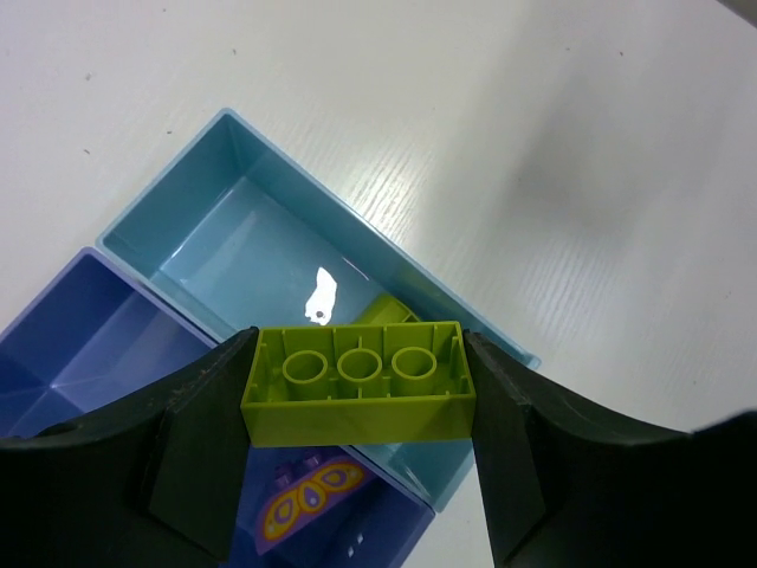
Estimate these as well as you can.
To centre the light blue bin located at 234,236 by trimming the frame, which side should I trim, left or right?
right
Which half of the picture would contain the part of the light blue bin located at 234,236, left or right, after a flip that keeps the top and bottom edges where they are?
right
